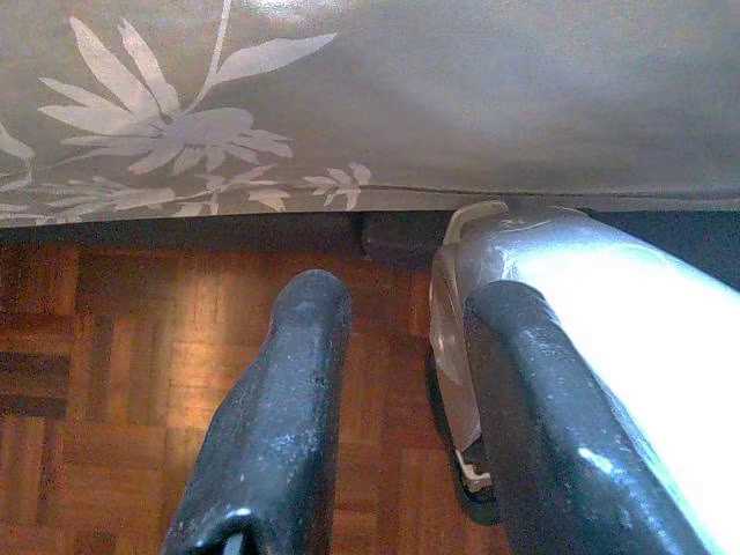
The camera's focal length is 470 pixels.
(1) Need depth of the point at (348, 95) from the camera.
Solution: 149 millimetres
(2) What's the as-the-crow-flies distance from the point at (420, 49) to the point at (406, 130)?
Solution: 37 millimetres
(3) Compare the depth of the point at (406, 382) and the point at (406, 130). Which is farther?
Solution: the point at (406, 382)
